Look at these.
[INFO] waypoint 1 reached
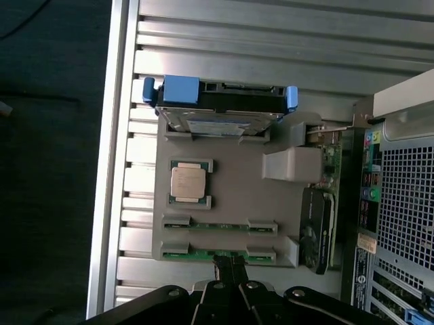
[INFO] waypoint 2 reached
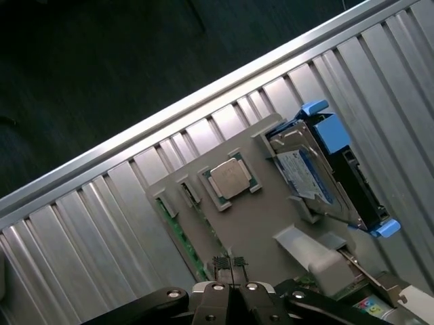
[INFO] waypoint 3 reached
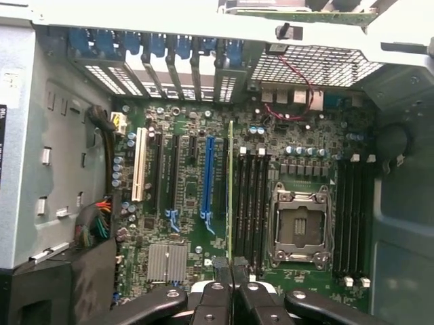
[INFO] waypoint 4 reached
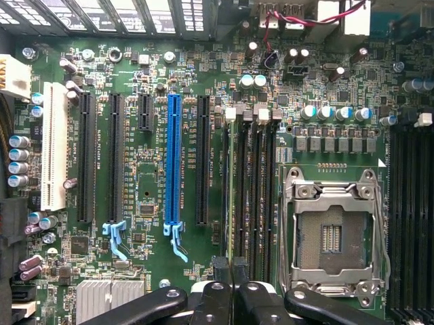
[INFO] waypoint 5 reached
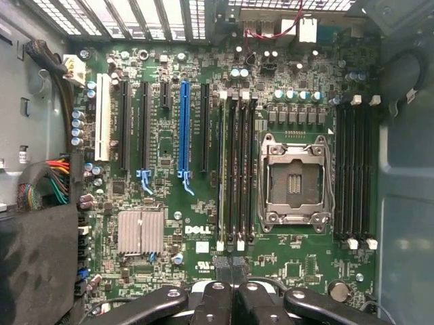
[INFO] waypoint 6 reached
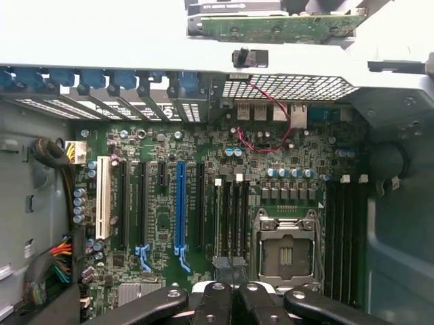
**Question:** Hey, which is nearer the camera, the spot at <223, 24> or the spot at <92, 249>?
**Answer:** the spot at <223, 24>

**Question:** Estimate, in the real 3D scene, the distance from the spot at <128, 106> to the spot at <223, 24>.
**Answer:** 0.116 meters

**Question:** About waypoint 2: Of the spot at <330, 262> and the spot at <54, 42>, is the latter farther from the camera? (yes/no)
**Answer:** yes

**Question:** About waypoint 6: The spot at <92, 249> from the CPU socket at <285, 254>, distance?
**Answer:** 0.208 meters

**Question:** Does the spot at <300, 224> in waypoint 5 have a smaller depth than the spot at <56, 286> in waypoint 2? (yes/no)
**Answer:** yes

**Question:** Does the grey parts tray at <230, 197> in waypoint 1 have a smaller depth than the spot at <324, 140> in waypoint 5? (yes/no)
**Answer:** no

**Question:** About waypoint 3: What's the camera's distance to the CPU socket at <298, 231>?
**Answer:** 0.326 meters

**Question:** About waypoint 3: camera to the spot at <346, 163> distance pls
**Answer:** 0.331 meters

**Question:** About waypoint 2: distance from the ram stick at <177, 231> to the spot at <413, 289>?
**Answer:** 0.283 meters

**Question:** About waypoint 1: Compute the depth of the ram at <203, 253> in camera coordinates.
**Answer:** 0.340 meters

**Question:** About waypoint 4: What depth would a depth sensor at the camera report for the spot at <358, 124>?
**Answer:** 0.199 meters

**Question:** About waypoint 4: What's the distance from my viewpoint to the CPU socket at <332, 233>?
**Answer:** 0.196 meters

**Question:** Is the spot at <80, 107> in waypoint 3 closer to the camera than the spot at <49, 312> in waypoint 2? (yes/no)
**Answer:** yes

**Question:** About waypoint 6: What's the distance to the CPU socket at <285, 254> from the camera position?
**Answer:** 0.294 meters

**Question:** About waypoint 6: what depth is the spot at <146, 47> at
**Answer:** 0.140 meters

